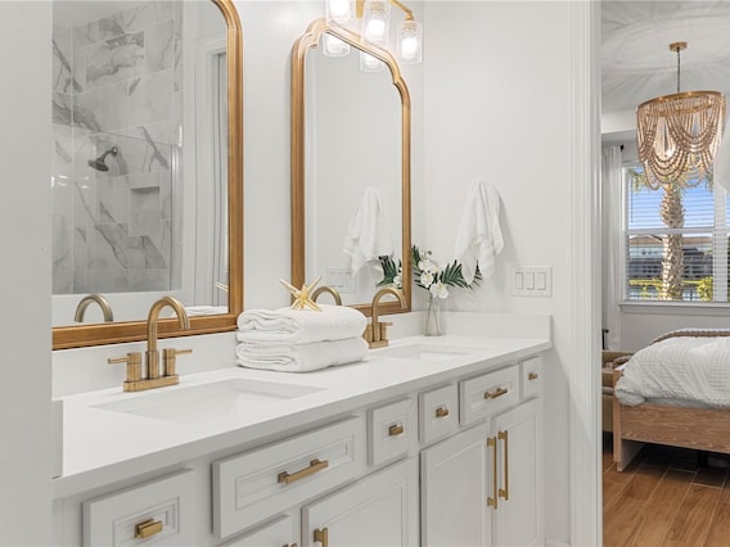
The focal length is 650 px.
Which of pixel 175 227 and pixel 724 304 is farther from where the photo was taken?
pixel 724 304

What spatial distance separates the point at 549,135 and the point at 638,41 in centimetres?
223

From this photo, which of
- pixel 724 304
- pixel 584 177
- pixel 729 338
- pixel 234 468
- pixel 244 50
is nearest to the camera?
pixel 234 468

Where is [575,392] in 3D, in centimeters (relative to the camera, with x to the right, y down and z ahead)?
(79, 45, 245)

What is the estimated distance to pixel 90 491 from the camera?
0.88 metres

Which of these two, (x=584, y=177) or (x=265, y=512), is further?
(x=584, y=177)

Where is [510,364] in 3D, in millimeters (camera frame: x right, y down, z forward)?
(489, 304, 2178)

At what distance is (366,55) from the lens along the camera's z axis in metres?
2.44

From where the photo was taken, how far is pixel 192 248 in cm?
175

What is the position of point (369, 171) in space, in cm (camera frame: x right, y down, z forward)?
(2, -39, 248)

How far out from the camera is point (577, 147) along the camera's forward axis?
2.44m

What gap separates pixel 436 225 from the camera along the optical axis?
9.17ft

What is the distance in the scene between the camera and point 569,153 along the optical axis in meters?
2.46

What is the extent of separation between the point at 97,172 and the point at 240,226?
46 centimetres

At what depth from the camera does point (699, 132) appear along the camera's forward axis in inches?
168

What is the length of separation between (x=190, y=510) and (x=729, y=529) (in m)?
2.66

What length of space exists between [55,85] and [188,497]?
0.98 metres

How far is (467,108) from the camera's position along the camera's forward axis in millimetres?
2711

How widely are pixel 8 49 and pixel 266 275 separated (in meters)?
1.27

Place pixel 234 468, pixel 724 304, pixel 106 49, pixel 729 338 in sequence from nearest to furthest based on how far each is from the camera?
pixel 234 468 → pixel 106 49 → pixel 729 338 → pixel 724 304

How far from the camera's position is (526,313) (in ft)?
8.33

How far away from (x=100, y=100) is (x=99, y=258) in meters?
0.38

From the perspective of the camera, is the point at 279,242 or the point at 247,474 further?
the point at 279,242
